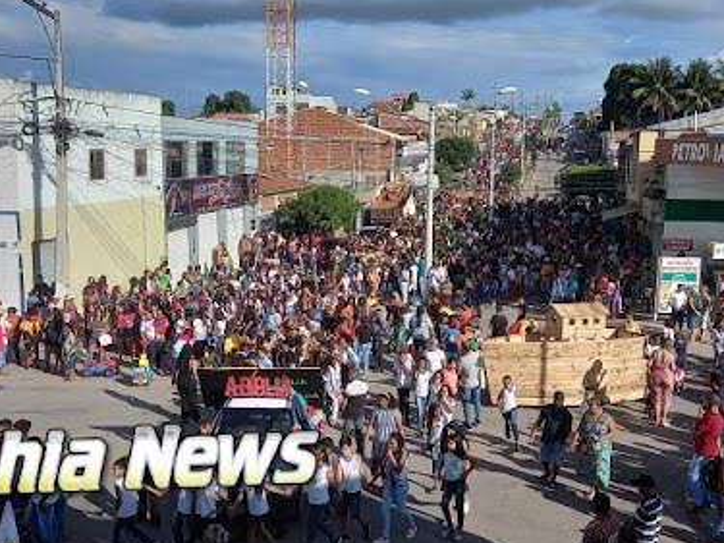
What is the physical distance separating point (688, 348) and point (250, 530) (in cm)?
1284

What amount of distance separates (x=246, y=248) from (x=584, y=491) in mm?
22514

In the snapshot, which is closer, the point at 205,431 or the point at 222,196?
the point at 205,431

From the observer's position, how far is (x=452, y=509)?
10281mm

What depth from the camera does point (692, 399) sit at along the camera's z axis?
15.3 meters

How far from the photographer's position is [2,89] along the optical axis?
19.3 m

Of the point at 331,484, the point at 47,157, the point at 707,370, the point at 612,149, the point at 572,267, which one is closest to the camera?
the point at 331,484

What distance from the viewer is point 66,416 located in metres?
14.2

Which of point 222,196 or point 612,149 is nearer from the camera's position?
point 222,196

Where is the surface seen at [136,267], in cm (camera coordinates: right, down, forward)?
(-658, -11, 2540)

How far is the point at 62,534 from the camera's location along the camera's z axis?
9.54 metres

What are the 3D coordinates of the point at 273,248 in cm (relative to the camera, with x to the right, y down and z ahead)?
(-319, -83, 3140)

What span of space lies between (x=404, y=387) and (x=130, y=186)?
46.7 ft

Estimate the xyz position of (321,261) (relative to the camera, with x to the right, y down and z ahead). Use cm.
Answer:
(-135, -32, 2912)

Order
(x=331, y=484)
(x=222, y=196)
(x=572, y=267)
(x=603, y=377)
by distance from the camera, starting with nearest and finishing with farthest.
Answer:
(x=331, y=484) → (x=603, y=377) → (x=572, y=267) → (x=222, y=196)

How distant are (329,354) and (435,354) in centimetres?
196

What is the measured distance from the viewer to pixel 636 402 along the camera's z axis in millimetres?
15038

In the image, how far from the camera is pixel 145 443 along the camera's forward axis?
8.65 m

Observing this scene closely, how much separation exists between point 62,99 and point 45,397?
6.96 m

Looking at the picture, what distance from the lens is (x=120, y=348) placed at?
1786cm

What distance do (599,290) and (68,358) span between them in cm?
1280

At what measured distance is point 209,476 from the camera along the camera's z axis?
8357mm

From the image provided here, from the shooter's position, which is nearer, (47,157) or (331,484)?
(331,484)
